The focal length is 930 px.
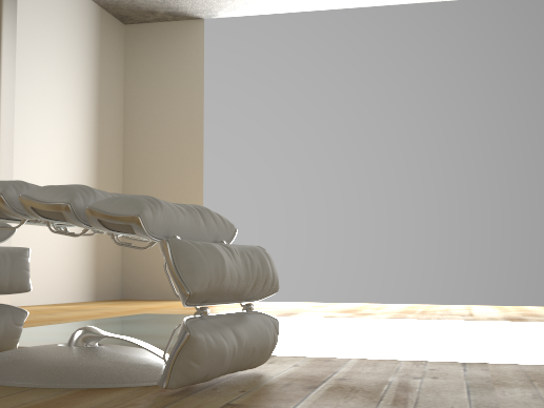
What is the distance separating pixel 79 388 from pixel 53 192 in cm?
40

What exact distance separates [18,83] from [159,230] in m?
4.61

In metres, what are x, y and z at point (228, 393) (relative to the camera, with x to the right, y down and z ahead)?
(-0.08, 0.37, 1.82)

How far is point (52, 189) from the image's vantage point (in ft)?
6.18

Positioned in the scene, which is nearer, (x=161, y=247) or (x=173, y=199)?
(x=161, y=247)

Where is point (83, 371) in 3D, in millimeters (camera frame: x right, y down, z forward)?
(-388, 346, 1900)

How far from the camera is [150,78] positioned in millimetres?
8168

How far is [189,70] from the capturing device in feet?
26.6

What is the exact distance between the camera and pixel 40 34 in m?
6.52

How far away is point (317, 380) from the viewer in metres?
2.09

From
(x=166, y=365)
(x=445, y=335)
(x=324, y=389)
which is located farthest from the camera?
(x=445, y=335)

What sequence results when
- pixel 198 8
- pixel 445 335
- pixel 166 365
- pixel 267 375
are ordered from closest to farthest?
pixel 166 365 → pixel 267 375 → pixel 445 335 → pixel 198 8

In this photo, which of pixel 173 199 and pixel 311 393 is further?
pixel 173 199

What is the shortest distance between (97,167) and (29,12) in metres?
1.61

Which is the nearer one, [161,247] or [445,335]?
[161,247]

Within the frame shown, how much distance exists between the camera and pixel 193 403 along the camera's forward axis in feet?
5.52

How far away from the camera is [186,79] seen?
810 cm

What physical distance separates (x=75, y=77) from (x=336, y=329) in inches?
154

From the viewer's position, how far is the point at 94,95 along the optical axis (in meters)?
7.51

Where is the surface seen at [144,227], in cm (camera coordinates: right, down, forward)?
(-25, 5, 182)

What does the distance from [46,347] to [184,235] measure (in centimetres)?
41

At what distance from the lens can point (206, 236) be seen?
7.01 feet

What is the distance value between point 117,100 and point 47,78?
143cm
